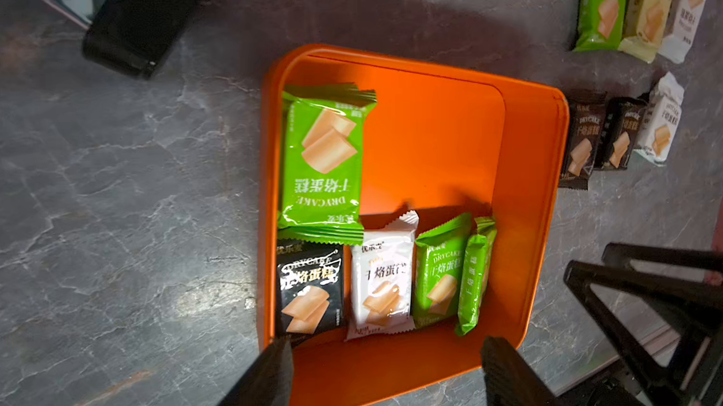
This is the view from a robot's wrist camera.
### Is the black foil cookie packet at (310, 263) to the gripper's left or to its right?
Easy: left.

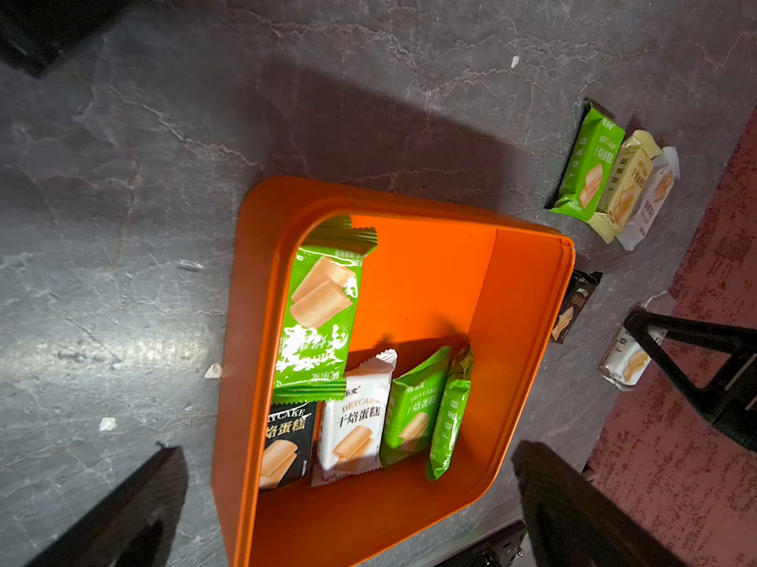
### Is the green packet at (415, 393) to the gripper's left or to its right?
Easy: right.

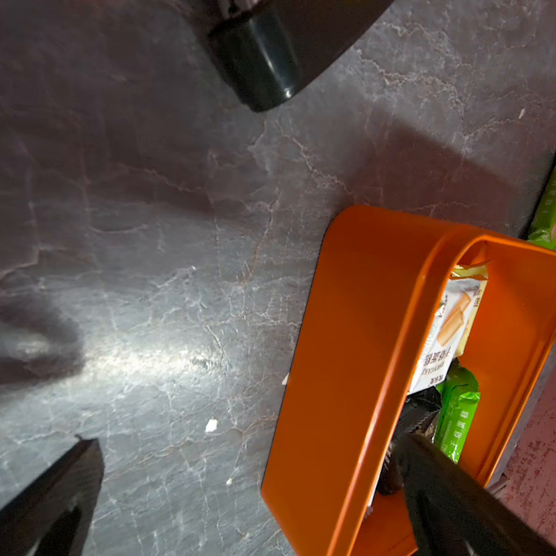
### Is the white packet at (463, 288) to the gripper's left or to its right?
Easy: right.

